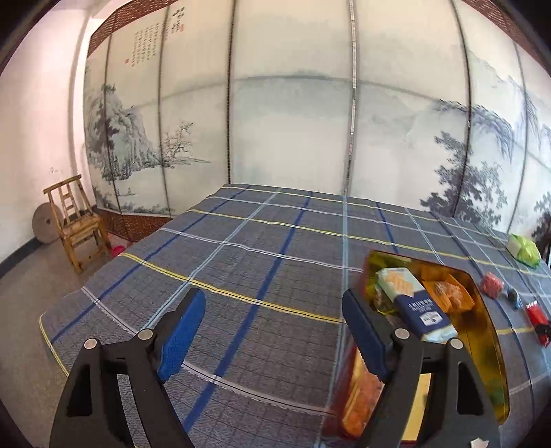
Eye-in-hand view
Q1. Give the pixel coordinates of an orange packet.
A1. (448, 293)

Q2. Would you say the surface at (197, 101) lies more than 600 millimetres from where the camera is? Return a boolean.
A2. true

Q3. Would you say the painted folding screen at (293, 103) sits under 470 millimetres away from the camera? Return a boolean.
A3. false

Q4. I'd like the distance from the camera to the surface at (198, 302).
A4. The surface at (198, 302) sits about 99 millimetres away.

